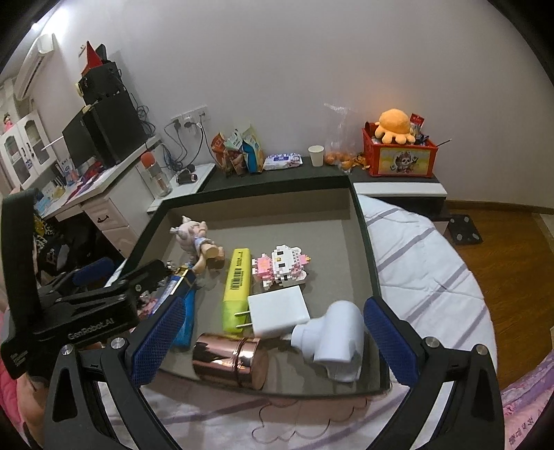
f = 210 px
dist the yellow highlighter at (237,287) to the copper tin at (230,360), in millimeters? Somewhere around 87 millimeters.
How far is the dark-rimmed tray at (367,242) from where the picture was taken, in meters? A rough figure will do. Approximately 0.18 meters.
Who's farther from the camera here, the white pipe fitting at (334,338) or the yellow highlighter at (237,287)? That would be the yellow highlighter.
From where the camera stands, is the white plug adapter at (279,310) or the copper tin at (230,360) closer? the copper tin
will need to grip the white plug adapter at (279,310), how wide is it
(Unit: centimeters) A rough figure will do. About 5 centimeters across.
